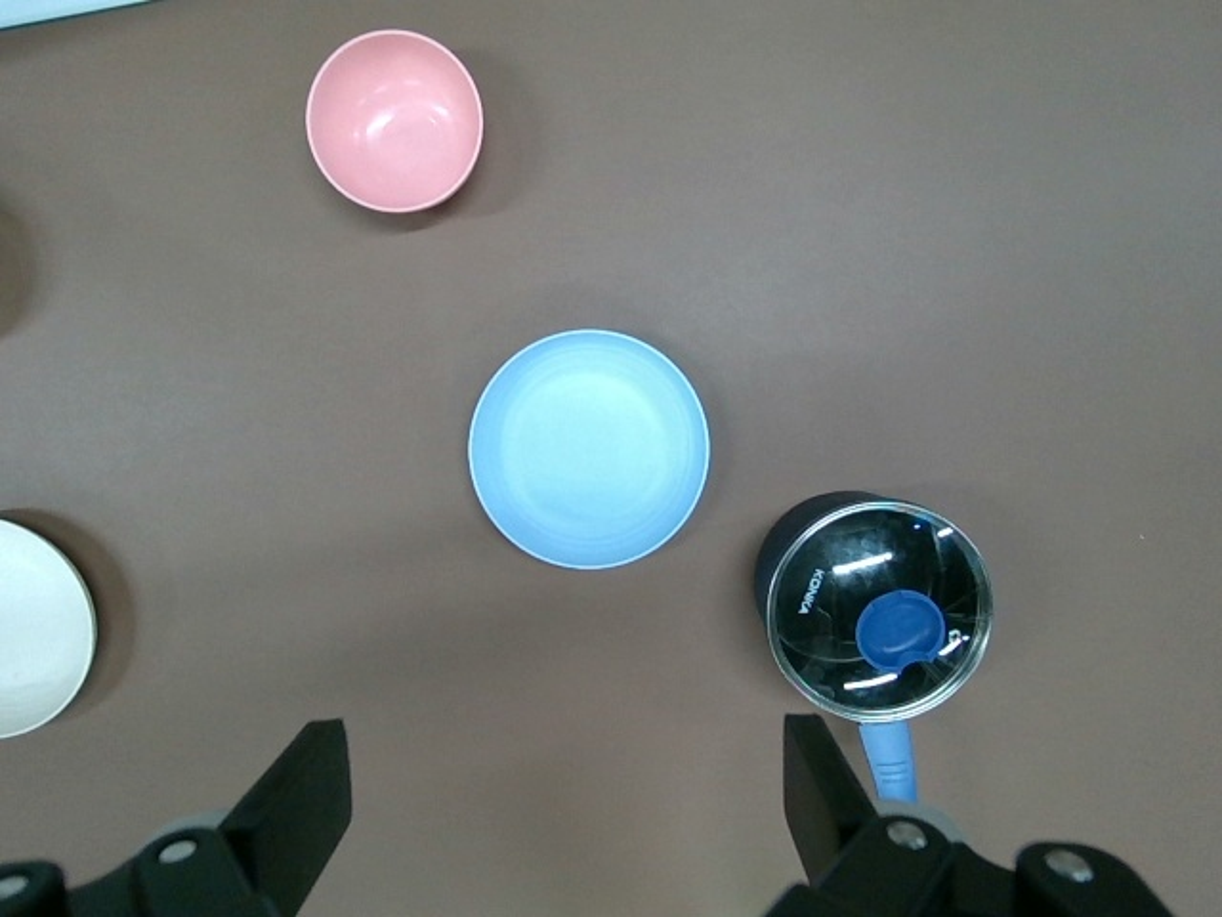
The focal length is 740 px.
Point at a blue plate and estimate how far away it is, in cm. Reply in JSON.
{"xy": [589, 449], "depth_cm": 63.1}
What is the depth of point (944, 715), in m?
0.65
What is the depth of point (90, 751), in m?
0.66
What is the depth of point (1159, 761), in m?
0.65
